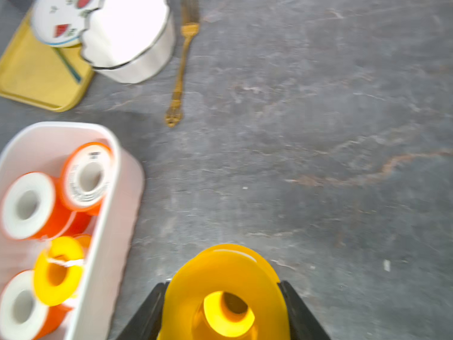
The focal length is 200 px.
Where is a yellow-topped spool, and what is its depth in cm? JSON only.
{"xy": [224, 315], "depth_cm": 8.9}
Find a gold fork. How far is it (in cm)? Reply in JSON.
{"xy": [190, 11], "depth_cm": 31.0}
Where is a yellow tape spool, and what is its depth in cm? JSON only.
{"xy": [56, 280], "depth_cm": 19.8}
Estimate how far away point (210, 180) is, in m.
0.239
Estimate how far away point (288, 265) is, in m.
0.198
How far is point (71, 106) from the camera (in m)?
0.310
